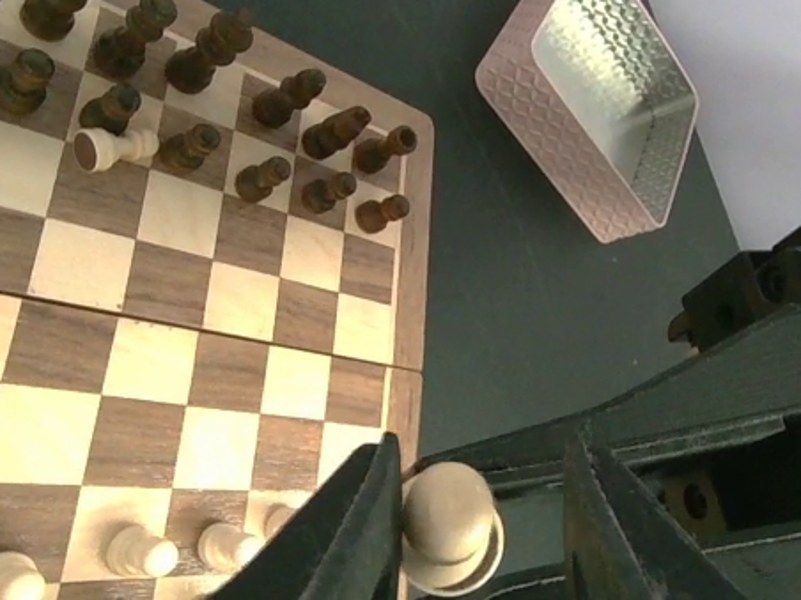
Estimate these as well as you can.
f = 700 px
So how far away from us is the pale pawn at pixel (137, 553) in this picture in centimeters? Number only.
22.1
Distance of the chessboard at pixel (149, 349) from the lens in centimeters? Number only.
25.4
Can you estimate how wide the pale pawn at pixel (137, 553) actually is in centimeters? Number only.
1.4
What is the Euclidean distance between the pale pawn at pixel (137, 553) and the chessboard at pixel (149, 349) in centimeters? Number only.
7.0
